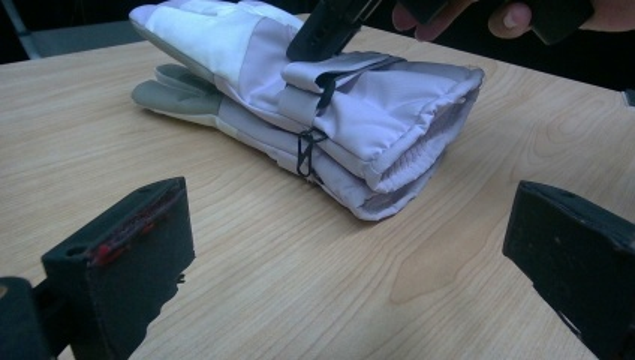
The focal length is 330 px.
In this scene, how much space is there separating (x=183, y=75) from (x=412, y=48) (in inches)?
12.17

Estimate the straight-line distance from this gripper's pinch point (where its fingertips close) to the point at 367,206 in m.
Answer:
0.062

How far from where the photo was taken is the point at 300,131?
0.185m

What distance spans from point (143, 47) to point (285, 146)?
1.146ft

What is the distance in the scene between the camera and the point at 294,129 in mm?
189

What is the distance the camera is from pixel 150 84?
0.268 m

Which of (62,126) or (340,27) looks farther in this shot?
(62,126)

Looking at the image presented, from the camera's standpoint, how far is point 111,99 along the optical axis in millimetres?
297

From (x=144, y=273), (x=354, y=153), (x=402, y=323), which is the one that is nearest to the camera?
(x=144, y=273)

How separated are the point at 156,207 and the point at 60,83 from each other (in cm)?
35.1

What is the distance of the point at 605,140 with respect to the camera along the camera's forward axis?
0.253m

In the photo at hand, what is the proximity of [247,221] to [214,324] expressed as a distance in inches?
2.33

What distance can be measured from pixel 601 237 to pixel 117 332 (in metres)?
0.095

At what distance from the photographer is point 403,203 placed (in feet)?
0.613

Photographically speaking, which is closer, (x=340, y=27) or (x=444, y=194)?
(x=340, y=27)

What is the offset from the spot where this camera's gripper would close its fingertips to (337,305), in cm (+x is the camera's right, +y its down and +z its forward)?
(-0.1, 4.7, 2.6)

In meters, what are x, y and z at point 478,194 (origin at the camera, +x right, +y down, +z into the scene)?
(0.100, 0.009, 0.199)

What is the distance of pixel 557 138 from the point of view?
0.834ft

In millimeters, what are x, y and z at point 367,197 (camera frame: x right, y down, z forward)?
(27, 9, 168)

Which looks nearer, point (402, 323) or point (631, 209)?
point (402, 323)

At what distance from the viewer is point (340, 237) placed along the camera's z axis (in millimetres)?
169

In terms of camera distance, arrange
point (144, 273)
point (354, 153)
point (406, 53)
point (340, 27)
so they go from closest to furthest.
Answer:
point (144, 273), point (354, 153), point (340, 27), point (406, 53)

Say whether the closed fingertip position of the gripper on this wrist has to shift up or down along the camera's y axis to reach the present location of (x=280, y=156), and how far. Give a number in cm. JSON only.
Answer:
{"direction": "up", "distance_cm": 2.1}

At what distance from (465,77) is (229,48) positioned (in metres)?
0.143

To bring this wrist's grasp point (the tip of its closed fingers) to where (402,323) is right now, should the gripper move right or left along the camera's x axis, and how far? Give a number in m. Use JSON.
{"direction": "right", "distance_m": 0.025}

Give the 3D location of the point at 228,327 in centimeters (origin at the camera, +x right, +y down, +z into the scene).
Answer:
(-3.5, 5.9, 12.9)

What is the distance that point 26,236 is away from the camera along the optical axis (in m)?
0.165
